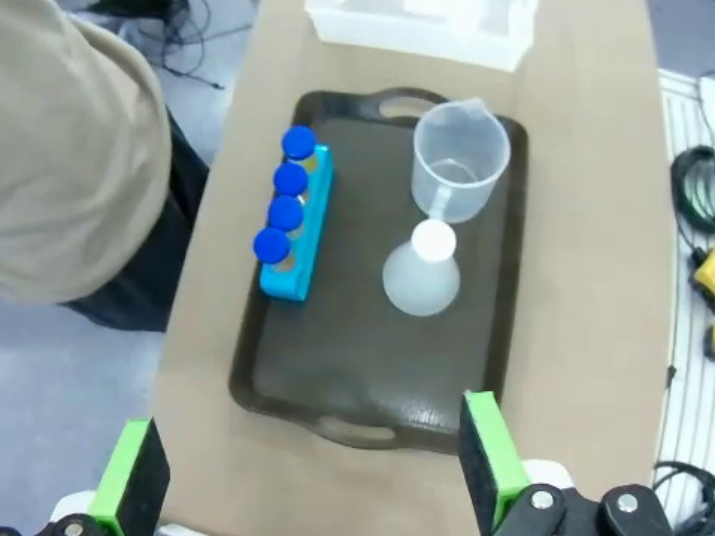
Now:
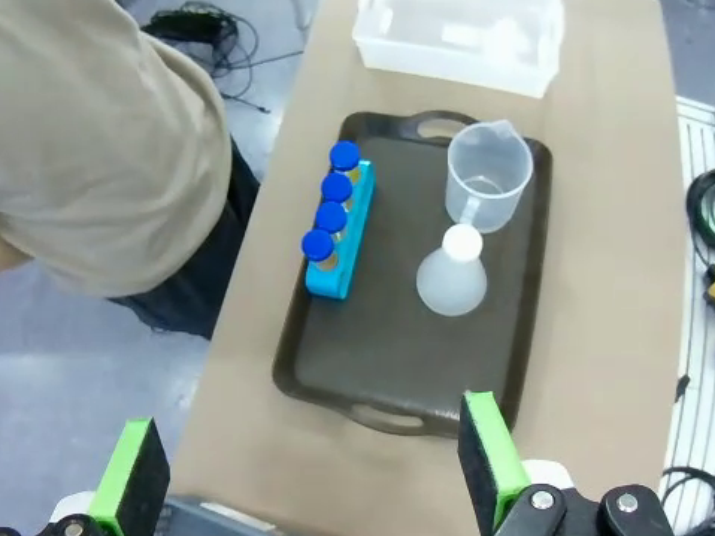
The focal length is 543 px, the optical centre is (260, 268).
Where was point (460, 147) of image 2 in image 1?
[427, 128]
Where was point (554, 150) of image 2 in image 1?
[529, 128]
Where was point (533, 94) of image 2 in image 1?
[505, 68]
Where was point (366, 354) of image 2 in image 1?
[330, 360]
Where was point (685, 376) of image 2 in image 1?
[672, 367]
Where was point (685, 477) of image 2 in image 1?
[672, 471]
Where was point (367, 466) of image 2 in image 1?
[337, 481]
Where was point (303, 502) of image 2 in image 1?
[270, 521]
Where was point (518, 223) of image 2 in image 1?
[492, 209]
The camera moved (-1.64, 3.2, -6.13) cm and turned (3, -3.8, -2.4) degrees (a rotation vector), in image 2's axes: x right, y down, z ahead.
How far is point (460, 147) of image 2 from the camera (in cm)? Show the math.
Match in image 1: (427, 128)
Lens distortion: too large to triangulate
Estimated depth ≈ 59.1 cm
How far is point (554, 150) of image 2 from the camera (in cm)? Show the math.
Match in image 1: (529, 128)
Lens distortion: too large to triangulate
Estimated depth ≈ 65.1 cm
